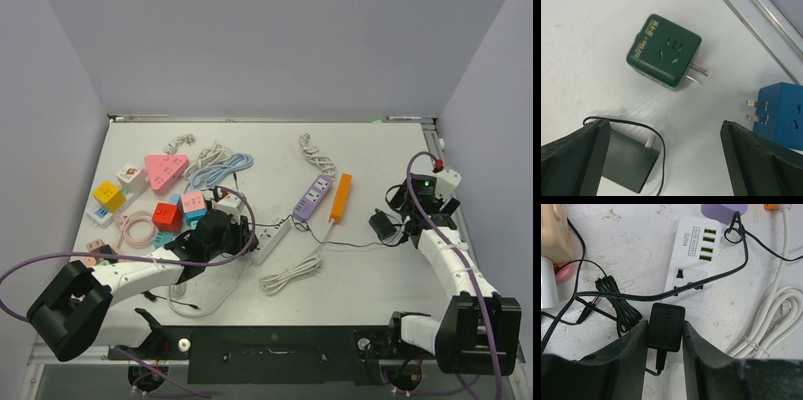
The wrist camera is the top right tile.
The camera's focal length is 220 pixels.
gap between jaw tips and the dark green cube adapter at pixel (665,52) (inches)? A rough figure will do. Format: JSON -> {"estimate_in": 3}
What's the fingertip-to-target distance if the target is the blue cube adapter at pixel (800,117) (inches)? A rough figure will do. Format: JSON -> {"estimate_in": 5}
